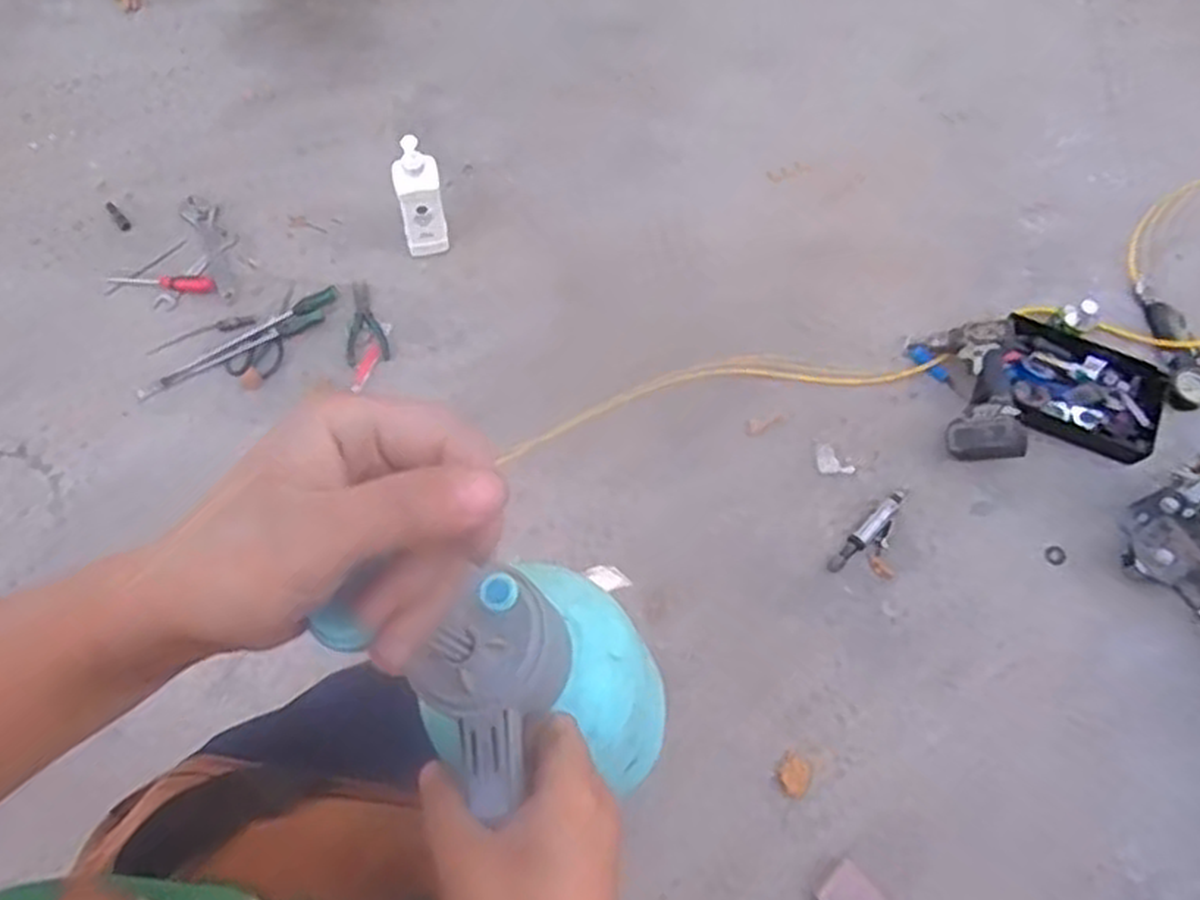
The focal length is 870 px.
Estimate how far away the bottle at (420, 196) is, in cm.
166.2
